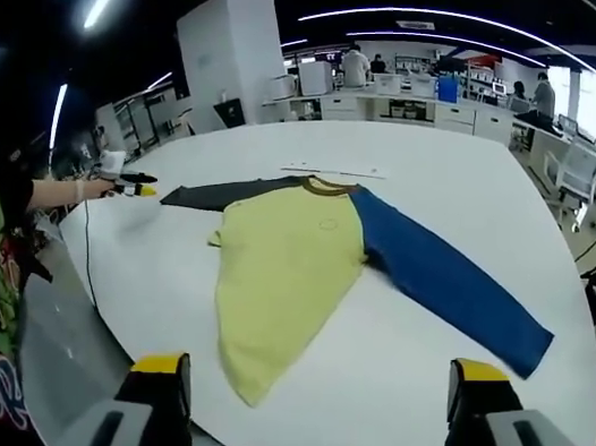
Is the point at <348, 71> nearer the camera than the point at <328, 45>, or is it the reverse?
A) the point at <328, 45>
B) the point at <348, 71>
B
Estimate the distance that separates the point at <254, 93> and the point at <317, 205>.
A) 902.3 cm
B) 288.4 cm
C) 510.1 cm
B
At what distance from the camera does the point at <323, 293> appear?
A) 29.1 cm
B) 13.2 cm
A
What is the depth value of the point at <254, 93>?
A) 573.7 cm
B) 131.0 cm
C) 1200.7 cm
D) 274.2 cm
D
